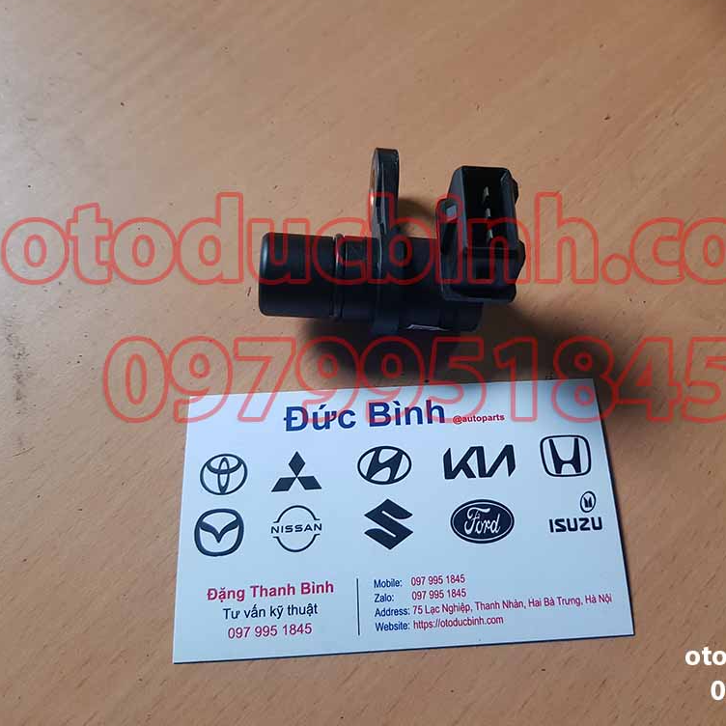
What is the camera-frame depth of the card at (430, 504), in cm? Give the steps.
Edges: (177, 540), (619, 518)
Physical span across the view ≈ 9.2 cm
Span in pixels = √((619 − 177)² + (540 − 518)²) = 443 px
Focal length ≈ 740 px
Distance from the camera = focal length × physical span / span in pixels = 740 × 9.2 / 443 = 15.4 cm
